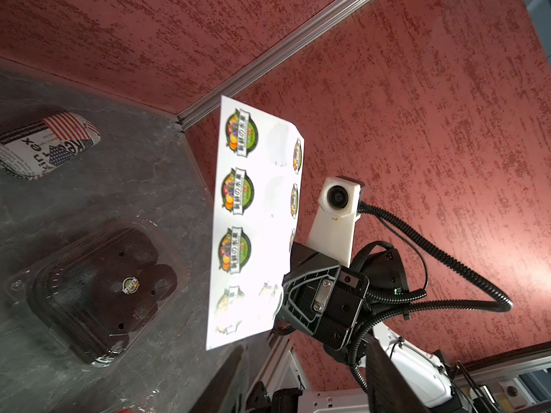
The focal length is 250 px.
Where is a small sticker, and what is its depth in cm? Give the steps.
Pixel: (233, 247)
Endpoints: (233, 273), (235, 227)
Size in pixels = √((235 − 233)² + (273 − 227)²) = 46 px
Physical size ≈ 2.3 cm
Depth = focal length × physical size ÷ size in pixels = 250 × 2.3 ÷ 46 = 12.5 cm
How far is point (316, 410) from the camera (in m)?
0.471
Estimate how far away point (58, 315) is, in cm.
28.4
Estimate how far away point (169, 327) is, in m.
0.474
